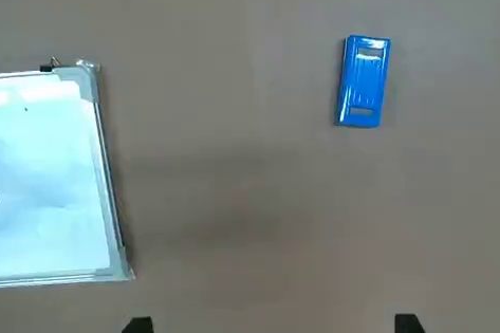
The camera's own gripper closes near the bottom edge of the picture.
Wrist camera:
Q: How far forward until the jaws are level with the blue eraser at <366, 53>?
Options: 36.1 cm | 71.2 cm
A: 36.1 cm
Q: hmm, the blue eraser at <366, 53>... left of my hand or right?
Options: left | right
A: right
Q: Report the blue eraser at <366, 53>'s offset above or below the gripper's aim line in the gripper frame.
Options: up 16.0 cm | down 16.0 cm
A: up 16.0 cm
